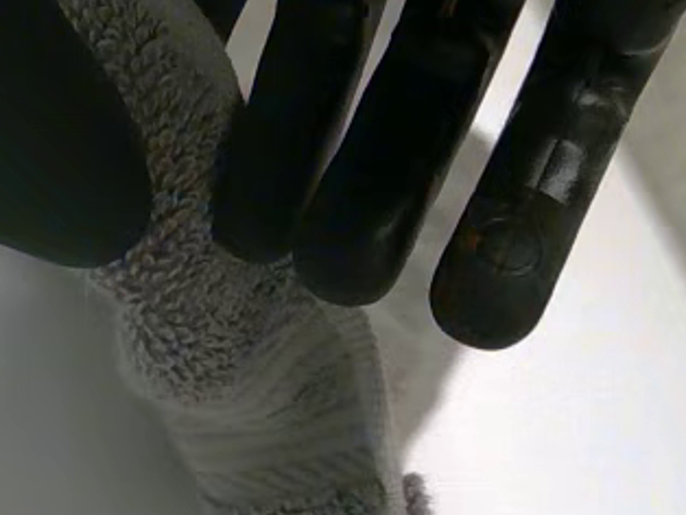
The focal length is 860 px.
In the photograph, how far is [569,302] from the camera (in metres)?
0.54

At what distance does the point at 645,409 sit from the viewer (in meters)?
0.55

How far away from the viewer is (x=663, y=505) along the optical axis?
1.682 feet

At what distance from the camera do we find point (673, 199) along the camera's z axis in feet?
2.21

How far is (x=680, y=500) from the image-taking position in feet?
1.72

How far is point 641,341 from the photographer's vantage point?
575mm

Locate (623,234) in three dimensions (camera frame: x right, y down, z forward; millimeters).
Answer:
(189, -14, 622)

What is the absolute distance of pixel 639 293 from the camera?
600 mm

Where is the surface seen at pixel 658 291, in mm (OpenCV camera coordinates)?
(211, 24, 616)

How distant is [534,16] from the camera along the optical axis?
698 mm

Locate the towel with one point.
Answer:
(265, 400)
